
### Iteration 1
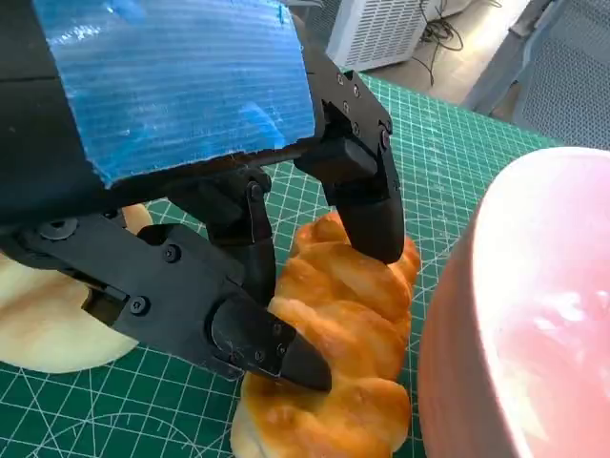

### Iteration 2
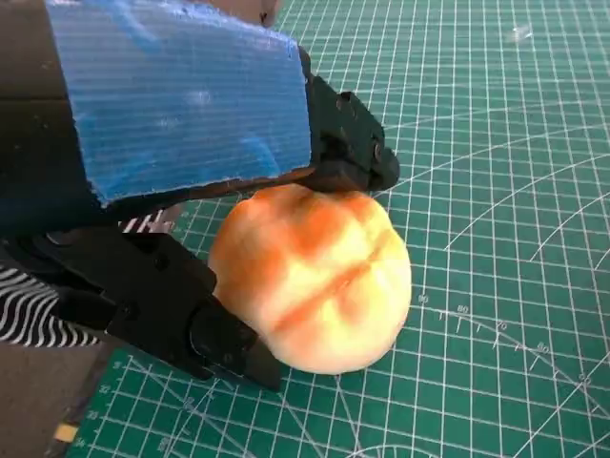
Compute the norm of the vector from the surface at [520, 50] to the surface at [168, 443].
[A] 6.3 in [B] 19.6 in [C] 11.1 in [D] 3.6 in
C
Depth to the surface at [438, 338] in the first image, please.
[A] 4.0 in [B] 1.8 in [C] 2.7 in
A
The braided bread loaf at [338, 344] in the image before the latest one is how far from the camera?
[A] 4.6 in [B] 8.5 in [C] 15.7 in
A
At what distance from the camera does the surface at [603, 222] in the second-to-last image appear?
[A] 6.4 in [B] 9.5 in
A
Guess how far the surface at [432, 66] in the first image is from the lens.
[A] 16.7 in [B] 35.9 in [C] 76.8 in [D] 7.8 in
C
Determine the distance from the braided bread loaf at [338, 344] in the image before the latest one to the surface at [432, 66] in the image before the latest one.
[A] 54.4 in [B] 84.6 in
B
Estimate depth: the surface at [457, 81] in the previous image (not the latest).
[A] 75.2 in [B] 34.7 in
A
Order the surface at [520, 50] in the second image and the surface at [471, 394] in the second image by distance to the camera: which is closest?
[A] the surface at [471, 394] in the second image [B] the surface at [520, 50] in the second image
A
